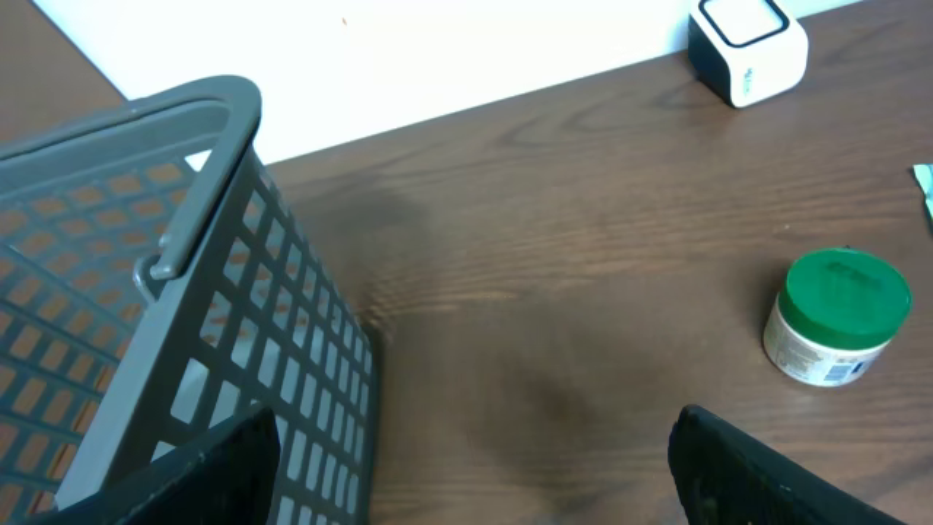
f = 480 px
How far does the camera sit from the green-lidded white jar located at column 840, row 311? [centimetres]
Roughly 29.4 centimetres.

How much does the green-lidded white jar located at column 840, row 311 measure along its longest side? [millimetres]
Maybe 97 millimetres.

